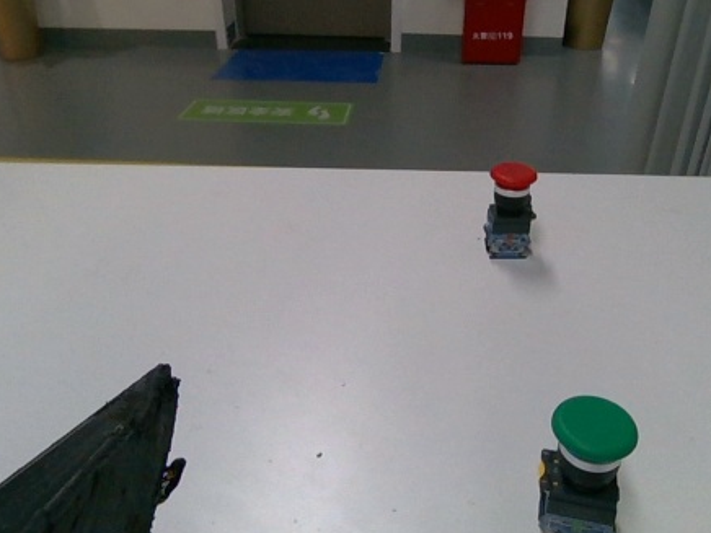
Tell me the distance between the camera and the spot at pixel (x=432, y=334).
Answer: 462 mm
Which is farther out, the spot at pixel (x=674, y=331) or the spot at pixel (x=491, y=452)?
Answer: the spot at pixel (x=674, y=331)
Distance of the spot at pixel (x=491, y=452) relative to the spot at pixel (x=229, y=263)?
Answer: 279 mm
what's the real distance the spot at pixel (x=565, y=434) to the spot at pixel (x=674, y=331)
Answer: 227 mm
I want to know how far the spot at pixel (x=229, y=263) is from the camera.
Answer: 550 mm
